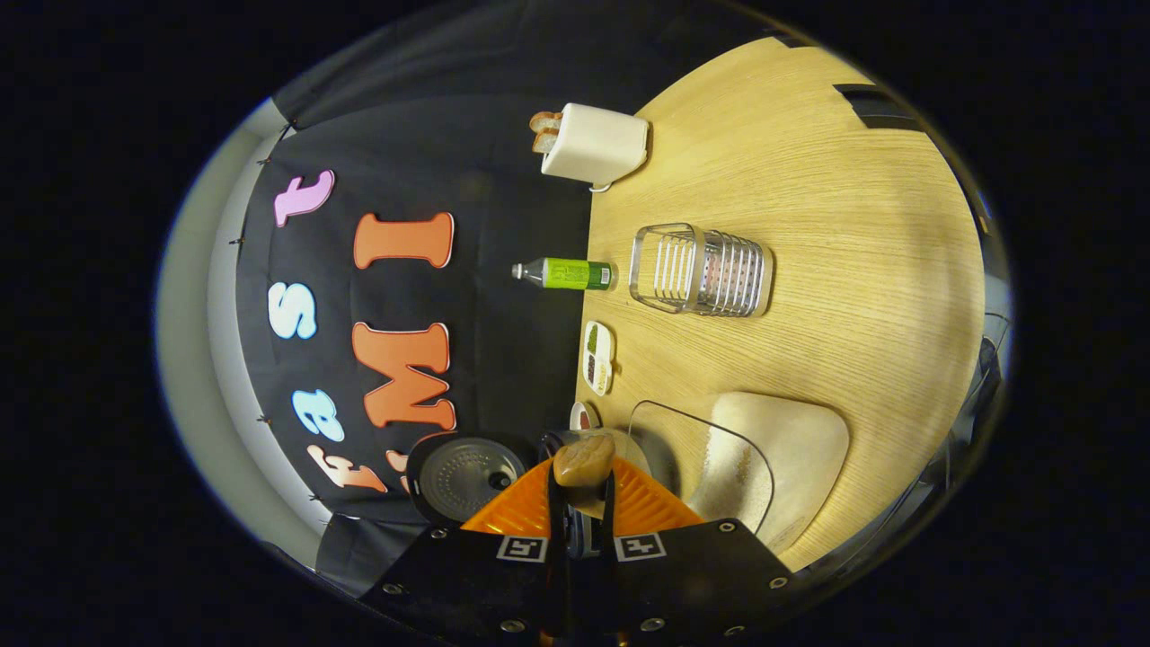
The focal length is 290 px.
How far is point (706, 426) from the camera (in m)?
0.281
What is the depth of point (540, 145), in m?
0.405
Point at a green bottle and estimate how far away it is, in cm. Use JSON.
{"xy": [552, 272], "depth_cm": 53.1}
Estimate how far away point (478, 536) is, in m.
0.062
